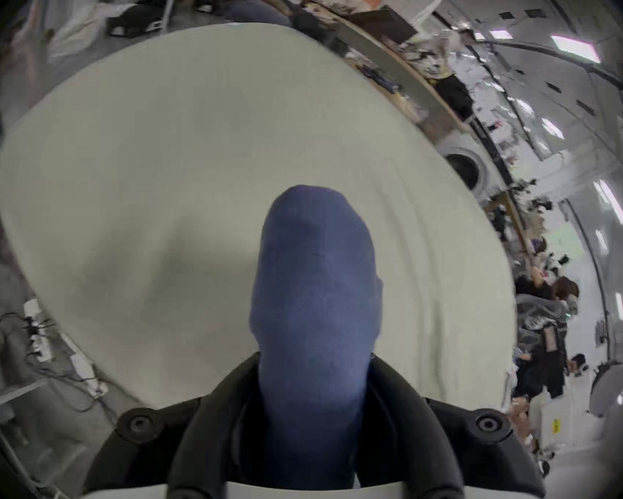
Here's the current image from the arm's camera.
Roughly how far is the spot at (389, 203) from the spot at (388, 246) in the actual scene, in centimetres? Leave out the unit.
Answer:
9.5
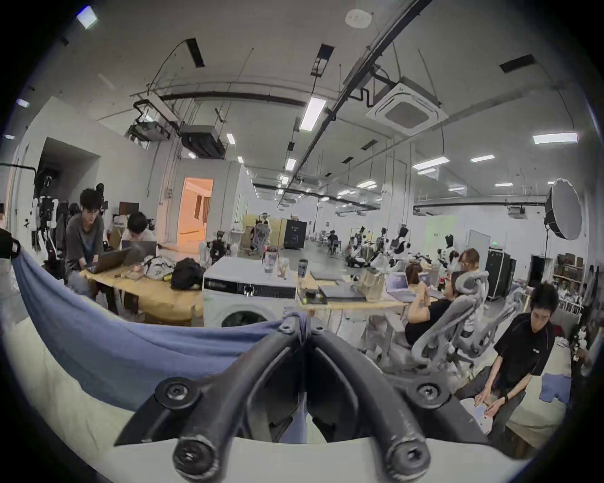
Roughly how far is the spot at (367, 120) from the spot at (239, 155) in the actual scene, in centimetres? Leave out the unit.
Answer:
579.1
